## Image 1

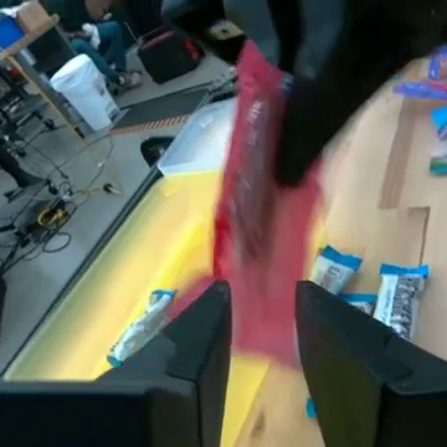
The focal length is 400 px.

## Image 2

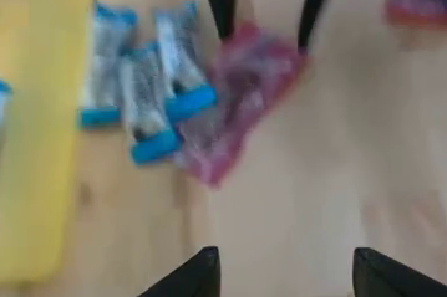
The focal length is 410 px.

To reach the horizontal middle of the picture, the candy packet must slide right.
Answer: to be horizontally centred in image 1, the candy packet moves left.
